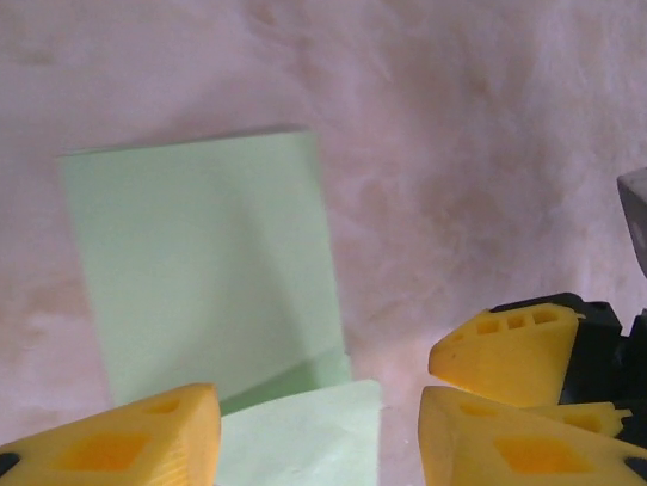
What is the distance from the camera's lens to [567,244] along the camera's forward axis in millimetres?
357

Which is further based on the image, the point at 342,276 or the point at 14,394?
the point at 342,276

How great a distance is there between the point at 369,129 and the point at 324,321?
9.3 centimetres

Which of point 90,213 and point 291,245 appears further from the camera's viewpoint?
point 291,245

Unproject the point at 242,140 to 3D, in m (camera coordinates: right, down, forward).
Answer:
(-0.031, -0.040, 0.182)

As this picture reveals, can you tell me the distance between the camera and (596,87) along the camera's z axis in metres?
0.386

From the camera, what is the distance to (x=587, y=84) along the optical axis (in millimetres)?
376

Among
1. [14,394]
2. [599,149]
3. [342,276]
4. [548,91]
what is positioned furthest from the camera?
[599,149]

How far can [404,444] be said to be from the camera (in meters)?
0.244

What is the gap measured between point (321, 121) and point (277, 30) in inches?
1.62

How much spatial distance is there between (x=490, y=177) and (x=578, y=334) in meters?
0.125

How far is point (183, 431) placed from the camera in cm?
7.2

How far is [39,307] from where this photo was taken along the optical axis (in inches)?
5.49

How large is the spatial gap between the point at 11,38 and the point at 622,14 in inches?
18.98

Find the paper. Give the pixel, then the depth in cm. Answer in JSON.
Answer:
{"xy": [204, 269], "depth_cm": 17.3}

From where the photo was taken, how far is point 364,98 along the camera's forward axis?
0.222 meters

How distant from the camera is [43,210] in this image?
5.49 inches

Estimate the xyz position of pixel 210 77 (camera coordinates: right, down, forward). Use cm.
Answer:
(-4.2, -6.2, 17.3)
